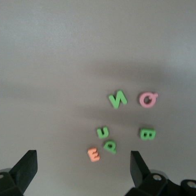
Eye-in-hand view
Q: Distance and direction, both horizontal and vertical, from the gripper's aim to the green letters at <117, 99>?
a: right 6.0 centimetres, down 4.7 centimetres b: left 6.0 centimetres, up 4.7 centimetres c: right 6.0 centimetres, up 4.7 centimetres d: left 6.0 centimetres, down 4.7 centimetres
A: c
Q: How far does the hand have to reach forward to get level with the green letters at <117, 99>?
a: 17.5 centimetres b: 11.6 centimetres
A: a
